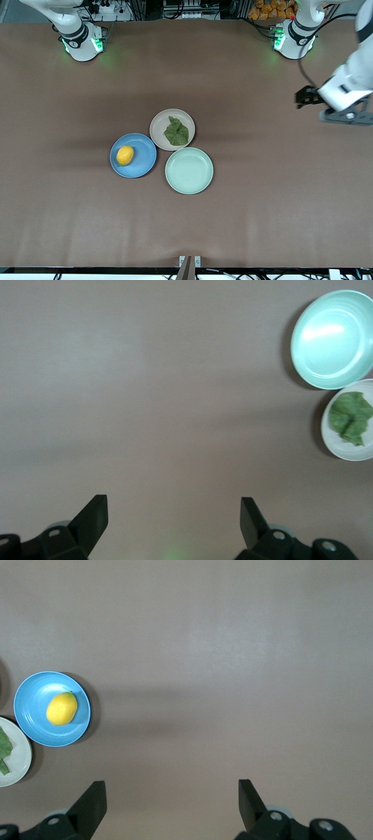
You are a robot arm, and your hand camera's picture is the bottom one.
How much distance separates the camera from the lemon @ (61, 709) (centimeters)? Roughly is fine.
54 cm

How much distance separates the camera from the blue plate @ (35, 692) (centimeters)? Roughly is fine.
60 cm

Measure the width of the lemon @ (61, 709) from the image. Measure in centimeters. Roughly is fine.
8 cm

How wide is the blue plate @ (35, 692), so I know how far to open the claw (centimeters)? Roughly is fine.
20 cm

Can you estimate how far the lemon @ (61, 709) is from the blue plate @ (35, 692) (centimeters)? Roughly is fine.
12 cm

